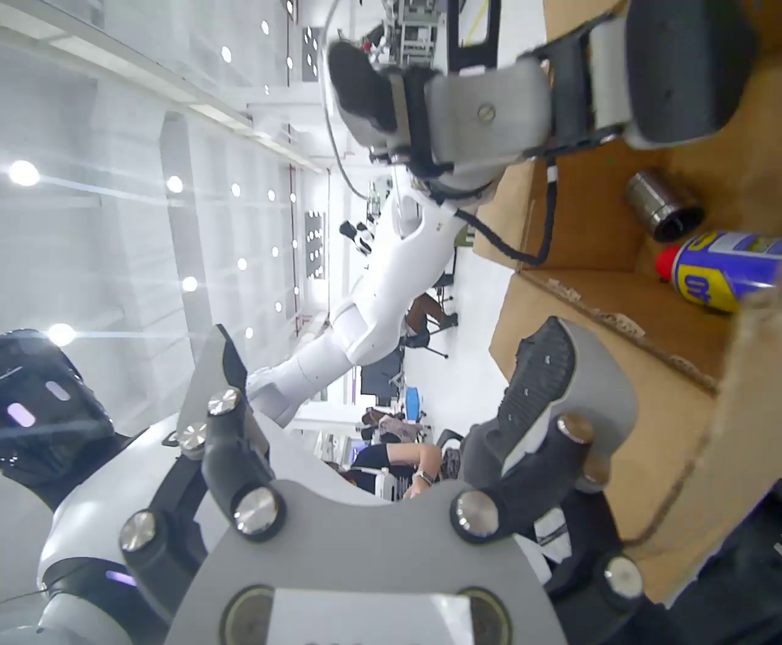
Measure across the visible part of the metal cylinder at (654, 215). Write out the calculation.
Real span ~ 4.5 cm
Edge pixels: (645, 228), (673, 191)
Span in the image = sqrt((673 - 645)**2 + (228 - 191)**2) = 46 px
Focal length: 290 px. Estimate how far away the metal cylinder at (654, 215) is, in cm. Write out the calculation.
Distance = focal length * real span / span in the image = 290 * 4.5 / 46 = 28.4 cm
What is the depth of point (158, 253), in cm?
434.2
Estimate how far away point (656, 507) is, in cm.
14.8
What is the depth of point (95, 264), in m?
3.570
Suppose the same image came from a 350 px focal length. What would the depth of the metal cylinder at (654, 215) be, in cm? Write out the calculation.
Distance = focal length * real span / span in the image = 350 * 4.5 / 46 = 34.2 cm
